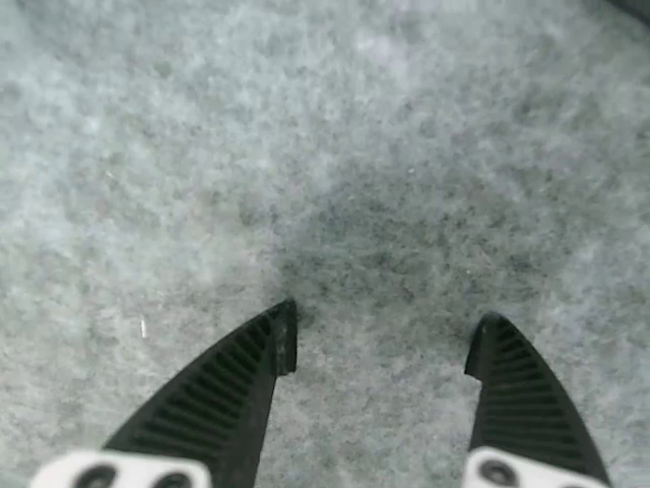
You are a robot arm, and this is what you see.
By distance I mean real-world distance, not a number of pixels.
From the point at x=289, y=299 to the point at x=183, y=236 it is 1.2in.
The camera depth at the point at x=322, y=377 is 5.0in.
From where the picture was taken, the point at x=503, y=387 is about 3.8in away.
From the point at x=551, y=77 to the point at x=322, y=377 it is 3.7in.
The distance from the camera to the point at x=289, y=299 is 4.6in.
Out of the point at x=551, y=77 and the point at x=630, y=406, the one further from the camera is the point at x=630, y=406.
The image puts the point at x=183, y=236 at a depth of 4.4in.
